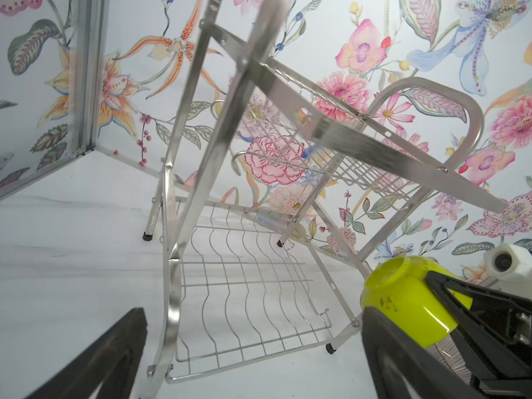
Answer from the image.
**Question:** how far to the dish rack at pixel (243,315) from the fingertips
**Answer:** 12.6 in

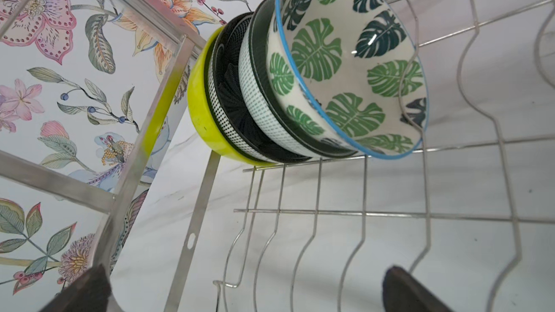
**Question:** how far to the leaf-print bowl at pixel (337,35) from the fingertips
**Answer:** 7.1 in

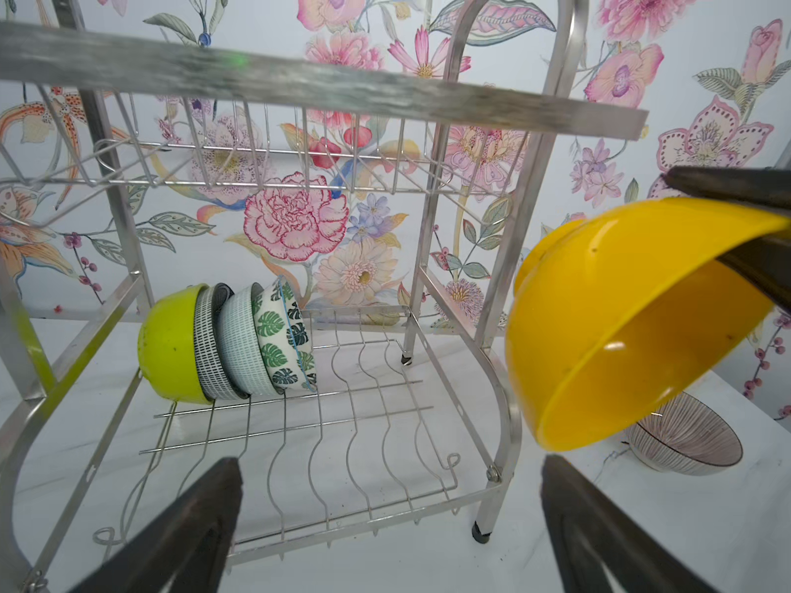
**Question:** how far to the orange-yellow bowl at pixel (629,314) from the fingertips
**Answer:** 3.1 in

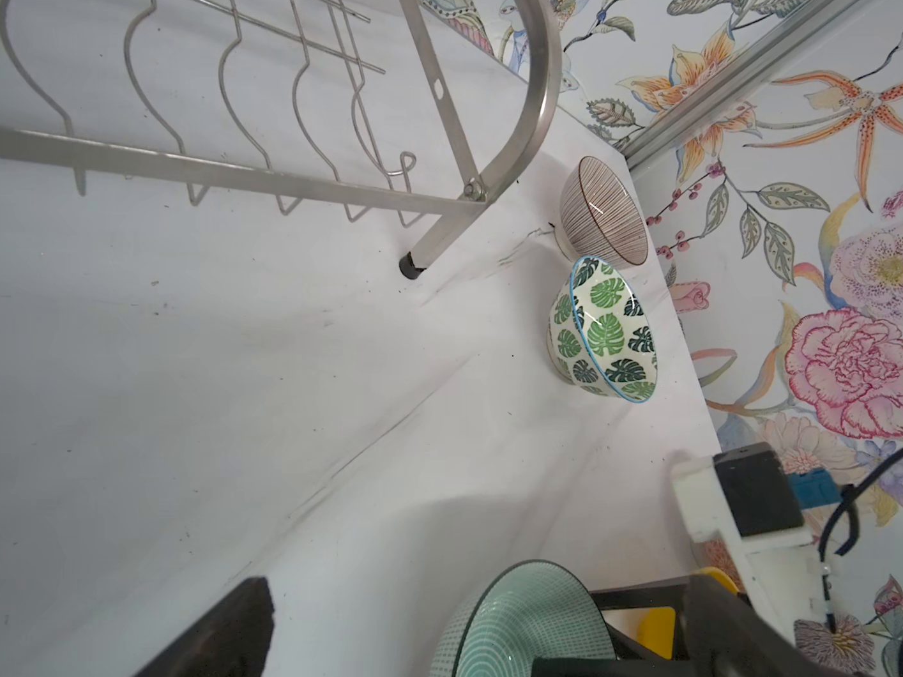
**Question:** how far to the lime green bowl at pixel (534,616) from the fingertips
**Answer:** 6.7 in

